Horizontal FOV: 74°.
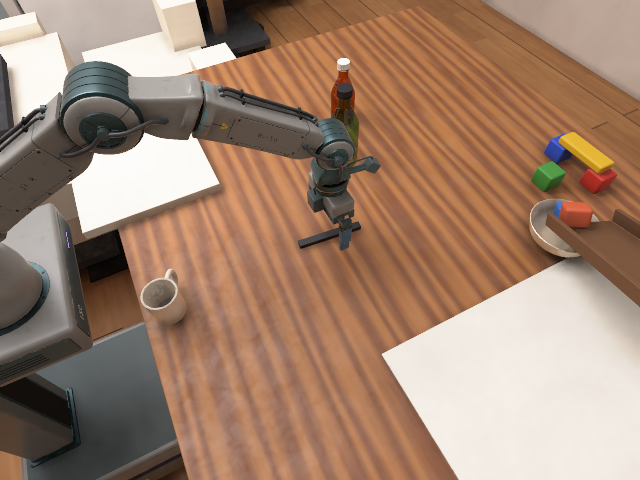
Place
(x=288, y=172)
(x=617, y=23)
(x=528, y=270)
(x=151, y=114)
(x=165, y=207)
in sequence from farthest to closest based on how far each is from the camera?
(x=617, y=23)
(x=288, y=172)
(x=165, y=207)
(x=528, y=270)
(x=151, y=114)

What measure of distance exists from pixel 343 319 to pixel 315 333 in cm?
6.3

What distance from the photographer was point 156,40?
1.89 metres

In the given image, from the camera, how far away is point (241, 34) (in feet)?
9.22

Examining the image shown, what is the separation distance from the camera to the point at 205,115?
0.59m

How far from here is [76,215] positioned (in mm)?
1304

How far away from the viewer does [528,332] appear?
827mm

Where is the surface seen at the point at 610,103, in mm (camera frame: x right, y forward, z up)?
(1657, 2436, 779)

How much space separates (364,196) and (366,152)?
0.519 feet

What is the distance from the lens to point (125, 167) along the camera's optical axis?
1.10 metres

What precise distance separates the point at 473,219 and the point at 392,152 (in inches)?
11.27

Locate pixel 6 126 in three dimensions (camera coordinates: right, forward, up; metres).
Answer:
(-1.009, 1.374, 0.365)

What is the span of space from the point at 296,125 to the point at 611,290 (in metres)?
0.73

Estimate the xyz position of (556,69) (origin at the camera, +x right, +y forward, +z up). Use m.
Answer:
(1.465, 2.644, 1.056)

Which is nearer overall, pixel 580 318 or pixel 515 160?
pixel 580 318

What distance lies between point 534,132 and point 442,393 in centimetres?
79.5

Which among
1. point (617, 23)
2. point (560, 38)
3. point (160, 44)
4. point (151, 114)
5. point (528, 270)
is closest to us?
point (151, 114)

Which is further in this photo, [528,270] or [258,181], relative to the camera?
[258,181]

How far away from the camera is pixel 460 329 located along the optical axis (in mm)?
835

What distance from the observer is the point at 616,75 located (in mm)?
2501

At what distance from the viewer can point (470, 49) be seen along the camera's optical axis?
4.679ft

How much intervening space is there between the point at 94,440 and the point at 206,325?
67.2 centimetres

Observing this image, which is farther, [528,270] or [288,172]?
[288,172]
